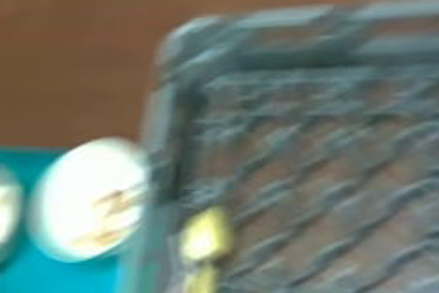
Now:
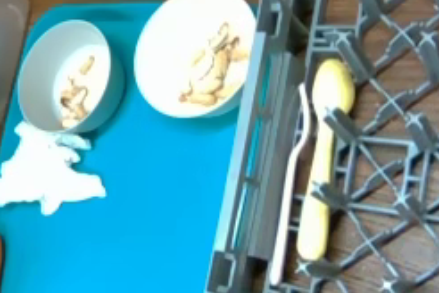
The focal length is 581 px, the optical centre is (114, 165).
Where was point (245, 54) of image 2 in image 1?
[137, 201]
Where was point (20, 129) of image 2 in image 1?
out of view
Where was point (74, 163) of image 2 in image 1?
out of view
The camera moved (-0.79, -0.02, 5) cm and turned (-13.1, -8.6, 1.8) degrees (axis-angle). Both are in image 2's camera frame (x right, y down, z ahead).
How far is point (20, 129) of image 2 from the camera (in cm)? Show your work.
In image 1: out of view, so can't triangulate
Estimated depth ≈ 63.9 cm
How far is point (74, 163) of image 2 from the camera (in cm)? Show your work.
In image 1: out of view, so can't triangulate
Estimated depth ≈ 61.5 cm
